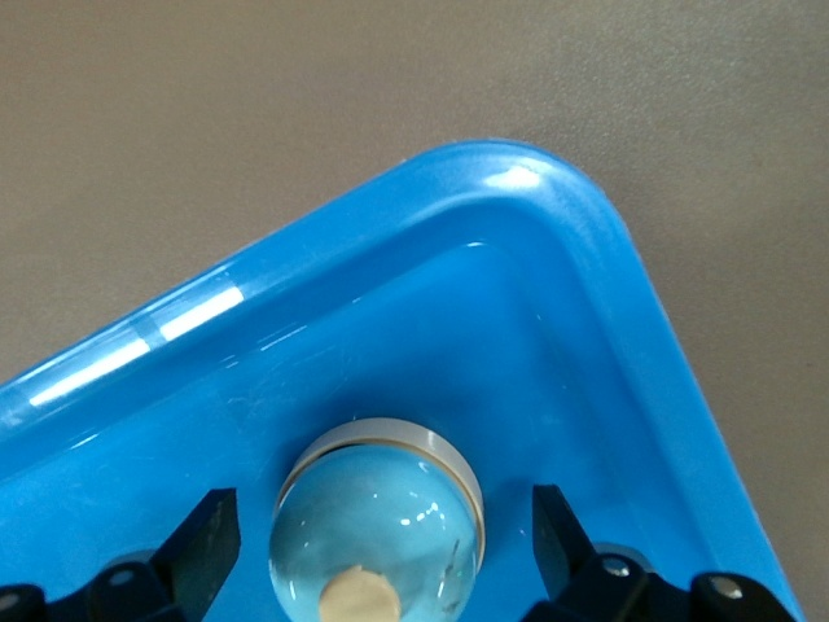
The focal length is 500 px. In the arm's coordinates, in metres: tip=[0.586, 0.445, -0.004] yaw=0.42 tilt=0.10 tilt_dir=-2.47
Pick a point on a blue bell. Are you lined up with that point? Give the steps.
Blue bell: pixel (378, 525)
Spot straight below the gripper: (384, 495)
Gap right in the picture ≈ 0.005 m
Gap up in the picture ≈ 0.012 m, ignoring height (the point only appears below the landing spot because of the viewpoint)
Picture right, in the arm's axes = (cos(yaw), sin(yaw)) = (cos(0.42), sin(0.42)) = (0.913, 0.408)
Picture up, in the arm's axes = (-sin(yaw), cos(yaw)) = (-0.408, 0.913)
Move = gap right × picture right + gap up × picture up = 0.005 × (0.913, 0.408) + 0.012 × (-0.408, 0.913) = (0.000, 0.013) m
Goal = tip + move = (0.586, 0.445) + (0.000, 0.013) = (0.586, 0.458) m
Length of the move = √(0.000² + 0.013²) = 0.013 m
Lined up (within 0.02 m)? 0.013 < 0.02, so yes
